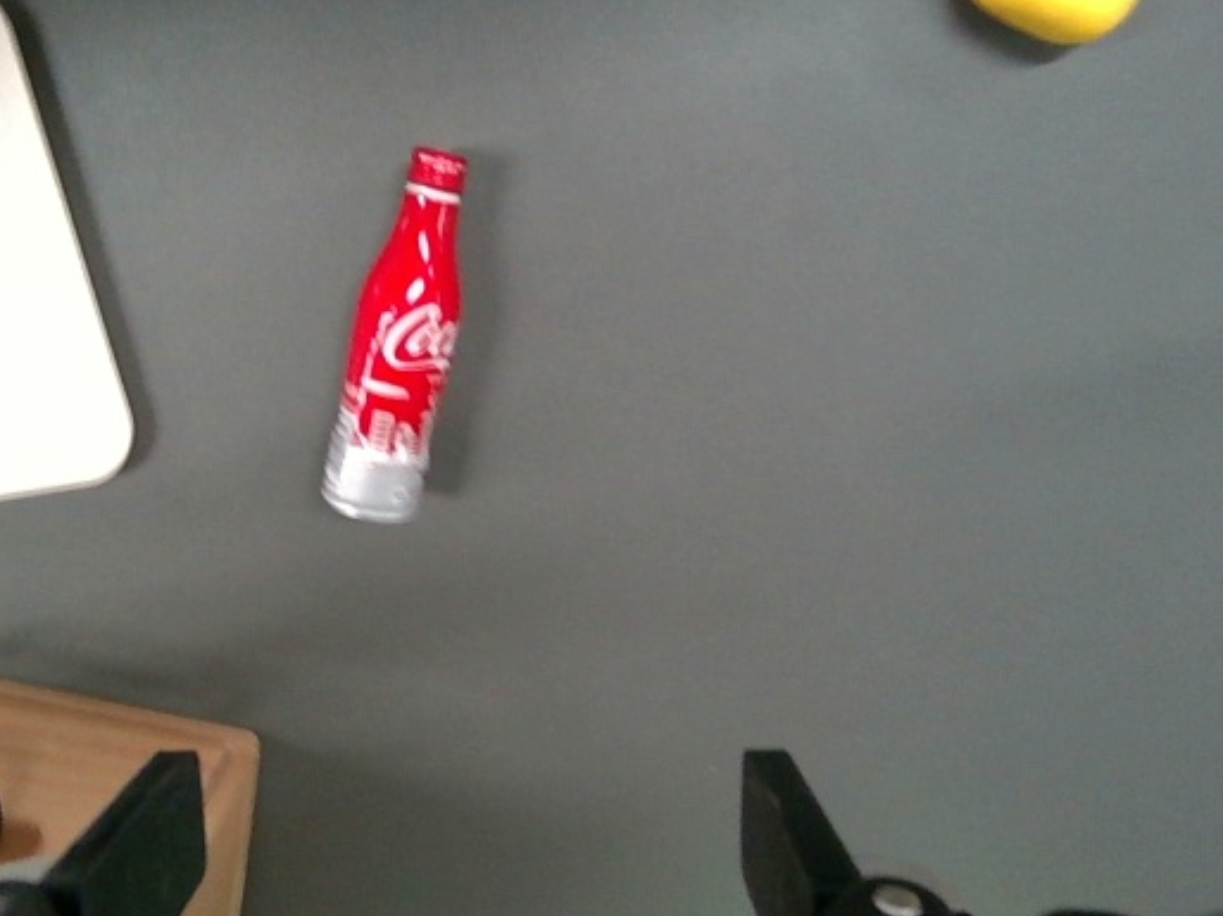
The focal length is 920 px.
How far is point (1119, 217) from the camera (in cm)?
46.5
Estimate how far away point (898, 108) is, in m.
0.453
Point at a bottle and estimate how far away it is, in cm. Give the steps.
Position in the image: (410, 296)
Opposite edges: (366, 520), (442, 150)
Size in the image = √((442 - 366)² + (520 - 150)²) = 378 px
True size ≈ 18.8 cm
Distance = focal length × true size / size in the image = 920 × 18.8 / 378 = 45.8 cm
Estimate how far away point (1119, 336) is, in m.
0.483
